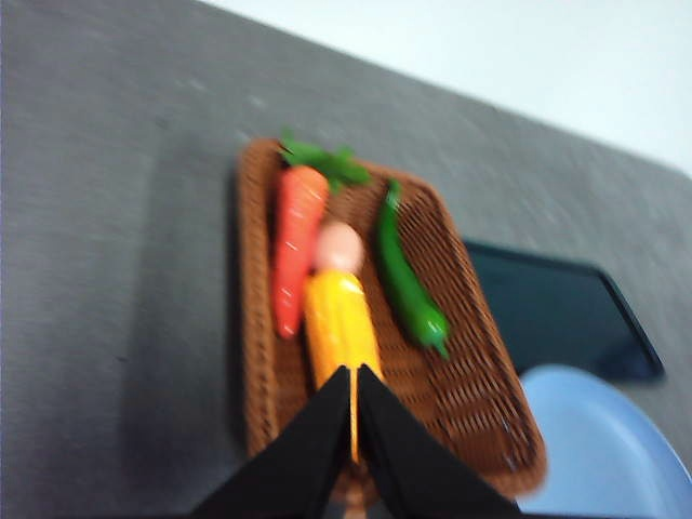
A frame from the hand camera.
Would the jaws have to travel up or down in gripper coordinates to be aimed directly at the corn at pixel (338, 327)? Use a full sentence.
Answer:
In the end effector's frame, the vertical direction toward the corn at pixel (338, 327) is down.
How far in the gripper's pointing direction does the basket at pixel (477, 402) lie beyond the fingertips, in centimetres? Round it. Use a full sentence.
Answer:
The gripper's remaining advance to be level with the basket at pixel (477, 402) is 20 cm.
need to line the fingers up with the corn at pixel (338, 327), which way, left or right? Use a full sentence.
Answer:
The corn at pixel (338, 327) lies to the gripper's left.
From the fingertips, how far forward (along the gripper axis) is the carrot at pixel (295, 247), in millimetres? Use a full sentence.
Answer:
The carrot at pixel (295, 247) lies ahead of the gripper tips, along the gripper axis, by 246 mm.
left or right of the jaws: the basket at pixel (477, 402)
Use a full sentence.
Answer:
Aligning the TCP with the basket at pixel (477, 402) requires a shift to the right.
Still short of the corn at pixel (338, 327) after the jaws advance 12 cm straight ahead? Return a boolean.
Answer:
true
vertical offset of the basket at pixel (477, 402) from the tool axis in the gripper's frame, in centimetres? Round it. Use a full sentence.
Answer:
The TCP, moving up or down in the gripper's own frame to center on the basket at pixel (477, 402), needs to go 15 cm down.
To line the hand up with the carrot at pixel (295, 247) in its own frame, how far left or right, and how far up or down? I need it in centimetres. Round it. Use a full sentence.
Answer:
To line the gripper up with the carrot at pixel (295, 247) in its own frame, it should move 5 cm to the left and 5 cm down.
